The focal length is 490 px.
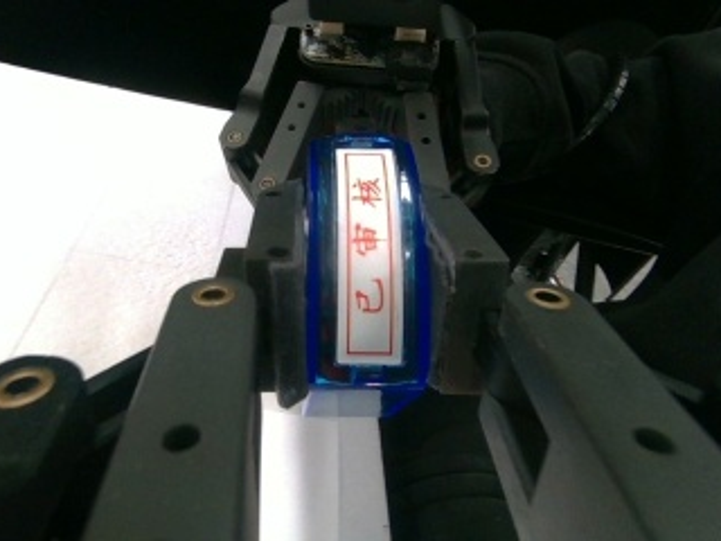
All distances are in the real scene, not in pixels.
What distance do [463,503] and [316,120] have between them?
0.662 feet

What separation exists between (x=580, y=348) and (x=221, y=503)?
0.051 metres

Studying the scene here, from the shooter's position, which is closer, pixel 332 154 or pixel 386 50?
pixel 332 154

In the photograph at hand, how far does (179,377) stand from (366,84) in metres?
0.133

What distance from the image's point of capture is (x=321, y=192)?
10.3 cm

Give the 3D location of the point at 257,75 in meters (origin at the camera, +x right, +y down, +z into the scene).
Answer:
(-0.035, -0.067, 0.164)

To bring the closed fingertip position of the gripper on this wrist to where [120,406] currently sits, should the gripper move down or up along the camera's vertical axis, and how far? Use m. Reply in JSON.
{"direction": "down", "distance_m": 0.026}

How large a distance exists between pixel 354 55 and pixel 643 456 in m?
0.144

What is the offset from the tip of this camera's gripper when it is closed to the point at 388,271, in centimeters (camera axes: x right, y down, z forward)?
(1.0, 0.5, -1.2)

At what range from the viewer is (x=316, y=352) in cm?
9.4

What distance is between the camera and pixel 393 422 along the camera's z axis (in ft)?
0.921

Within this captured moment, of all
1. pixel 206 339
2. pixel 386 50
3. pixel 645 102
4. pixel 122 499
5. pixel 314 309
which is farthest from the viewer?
pixel 645 102

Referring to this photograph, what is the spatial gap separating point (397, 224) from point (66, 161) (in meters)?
0.370

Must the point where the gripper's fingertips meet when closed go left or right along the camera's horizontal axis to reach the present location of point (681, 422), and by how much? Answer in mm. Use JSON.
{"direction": "right", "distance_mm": 40}

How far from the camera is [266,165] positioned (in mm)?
155

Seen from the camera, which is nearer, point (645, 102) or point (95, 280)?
point (95, 280)

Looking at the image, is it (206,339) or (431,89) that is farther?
(431,89)

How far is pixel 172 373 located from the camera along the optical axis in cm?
6.1

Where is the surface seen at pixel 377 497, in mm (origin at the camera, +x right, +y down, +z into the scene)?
(8, 114, 247)

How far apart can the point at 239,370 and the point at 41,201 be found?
1.131 ft

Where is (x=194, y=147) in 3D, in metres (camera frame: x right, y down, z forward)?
(-0.151, -0.112, 0.433)

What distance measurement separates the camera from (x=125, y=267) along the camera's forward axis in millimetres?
308

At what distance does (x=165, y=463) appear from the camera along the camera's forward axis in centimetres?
4.9

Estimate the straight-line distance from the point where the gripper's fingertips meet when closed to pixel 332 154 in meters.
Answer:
0.021

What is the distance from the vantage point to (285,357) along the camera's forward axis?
0.301ft

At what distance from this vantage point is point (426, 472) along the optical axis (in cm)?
26.2

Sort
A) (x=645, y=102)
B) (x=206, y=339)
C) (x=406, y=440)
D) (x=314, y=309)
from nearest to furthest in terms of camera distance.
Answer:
(x=206, y=339) < (x=314, y=309) < (x=406, y=440) < (x=645, y=102)
